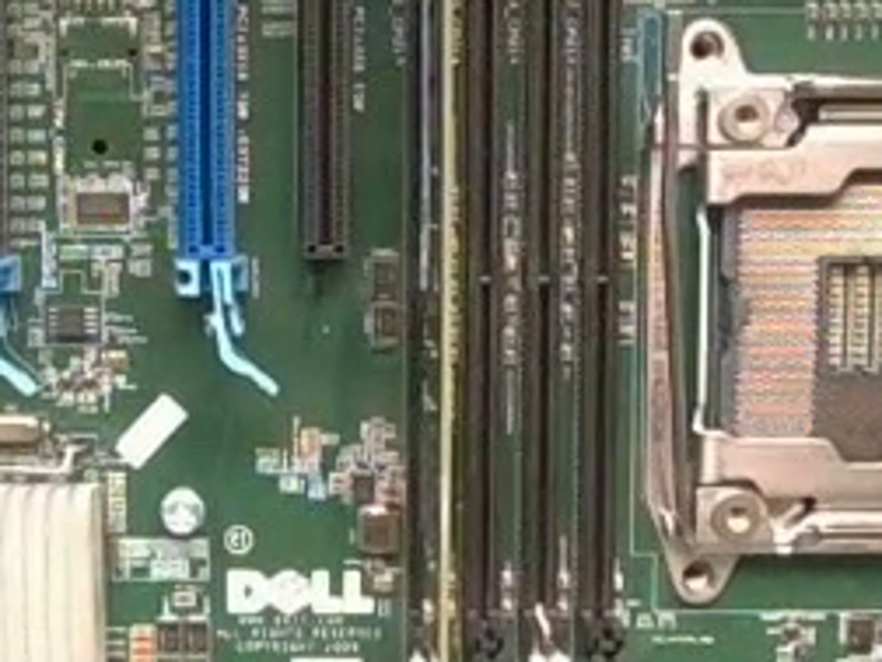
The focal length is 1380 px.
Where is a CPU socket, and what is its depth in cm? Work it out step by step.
Location: (866, 239)
Opposite edges: (864, 78), (864, 555)
Span in pixels = 555 − 78 = 477 px
Actual span ≈ 8.3 cm
Distance from the camera = focal length × actual span ÷ span in pixels = 1380 × 8.3 ÷ 477 = 24.0 cm
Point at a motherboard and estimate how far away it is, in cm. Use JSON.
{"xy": [491, 229], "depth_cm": 24.3}
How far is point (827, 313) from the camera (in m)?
0.242
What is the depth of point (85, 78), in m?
0.245
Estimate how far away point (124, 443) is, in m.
0.249
